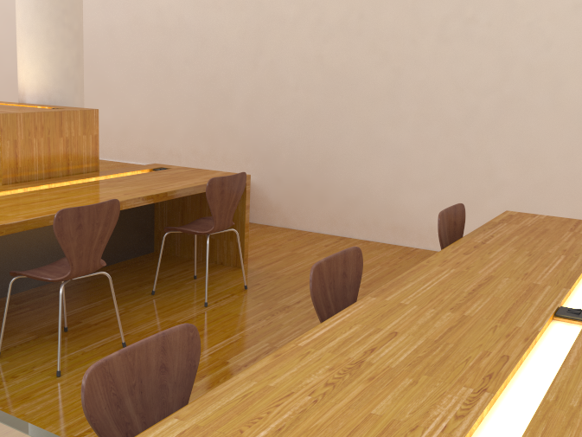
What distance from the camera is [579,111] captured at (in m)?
5.03

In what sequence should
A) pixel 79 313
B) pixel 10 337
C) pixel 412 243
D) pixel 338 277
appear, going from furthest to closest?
1. pixel 412 243
2. pixel 79 313
3. pixel 10 337
4. pixel 338 277

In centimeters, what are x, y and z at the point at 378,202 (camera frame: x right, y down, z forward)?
(66, -12, 580)

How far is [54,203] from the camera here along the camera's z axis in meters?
3.61

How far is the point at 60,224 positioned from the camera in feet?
9.97

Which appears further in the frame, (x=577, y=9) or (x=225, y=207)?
(x=577, y=9)

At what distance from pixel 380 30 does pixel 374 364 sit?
4.17 meters

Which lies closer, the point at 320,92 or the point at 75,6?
the point at 75,6

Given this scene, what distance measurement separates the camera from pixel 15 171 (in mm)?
4151

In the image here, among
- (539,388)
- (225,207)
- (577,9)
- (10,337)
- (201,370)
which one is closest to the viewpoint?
(539,388)

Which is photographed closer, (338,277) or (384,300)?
(384,300)

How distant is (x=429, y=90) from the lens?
18.0 ft

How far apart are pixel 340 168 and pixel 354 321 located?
3.85 m

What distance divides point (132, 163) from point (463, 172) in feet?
9.87

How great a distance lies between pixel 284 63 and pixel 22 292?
281 centimetres

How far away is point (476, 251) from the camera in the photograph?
3.01 m

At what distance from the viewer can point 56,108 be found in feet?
15.2

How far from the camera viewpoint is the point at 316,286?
2.34m

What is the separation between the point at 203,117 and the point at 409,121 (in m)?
1.81

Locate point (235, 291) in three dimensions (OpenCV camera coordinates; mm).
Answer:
(-320, 420, 4422)

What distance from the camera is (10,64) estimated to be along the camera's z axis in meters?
7.41

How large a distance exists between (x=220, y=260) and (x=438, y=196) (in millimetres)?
1691

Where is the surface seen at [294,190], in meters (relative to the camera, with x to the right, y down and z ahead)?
(0.03, -0.22, 6.12)
